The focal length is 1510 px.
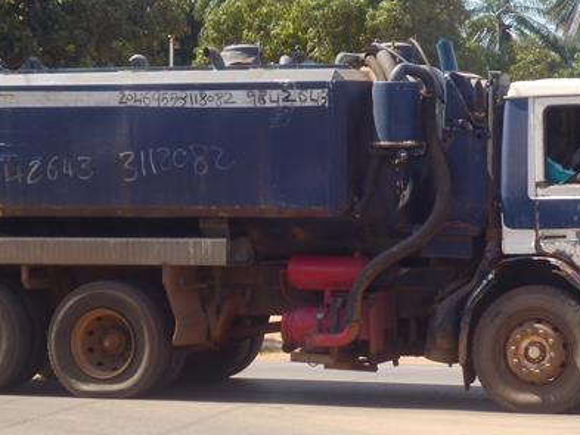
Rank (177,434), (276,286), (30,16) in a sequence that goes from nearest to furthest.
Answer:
(177,434)
(276,286)
(30,16)

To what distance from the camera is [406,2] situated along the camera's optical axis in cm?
4156

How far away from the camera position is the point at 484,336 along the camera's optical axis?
1314cm

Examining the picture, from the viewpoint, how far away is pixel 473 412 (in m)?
13.5

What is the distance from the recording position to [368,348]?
1385cm

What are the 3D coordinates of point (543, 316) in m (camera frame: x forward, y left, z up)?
(13.02, -2.20, -0.86)

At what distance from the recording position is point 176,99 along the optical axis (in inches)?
543

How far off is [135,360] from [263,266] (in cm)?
153

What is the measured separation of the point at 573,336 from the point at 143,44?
59.4ft

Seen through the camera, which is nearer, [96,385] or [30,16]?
[96,385]

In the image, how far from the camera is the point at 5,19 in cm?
2765

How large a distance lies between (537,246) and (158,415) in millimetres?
3662

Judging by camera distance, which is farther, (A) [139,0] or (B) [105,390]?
(A) [139,0]

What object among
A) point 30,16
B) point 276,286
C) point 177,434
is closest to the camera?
point 177,434

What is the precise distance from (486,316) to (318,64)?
2.88 meters

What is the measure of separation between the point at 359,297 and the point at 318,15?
26410 millimetres

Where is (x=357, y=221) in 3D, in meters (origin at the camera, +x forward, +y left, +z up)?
(13.76, -0.62, -0.04)

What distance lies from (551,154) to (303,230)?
8.07ft

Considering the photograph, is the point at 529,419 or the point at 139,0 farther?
the point at 139,0

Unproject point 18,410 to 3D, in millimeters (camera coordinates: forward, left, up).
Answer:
(13853, 2464, -1755)

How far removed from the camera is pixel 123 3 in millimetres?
29280

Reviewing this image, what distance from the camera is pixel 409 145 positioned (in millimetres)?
13171

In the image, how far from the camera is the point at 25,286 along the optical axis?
14959 mm
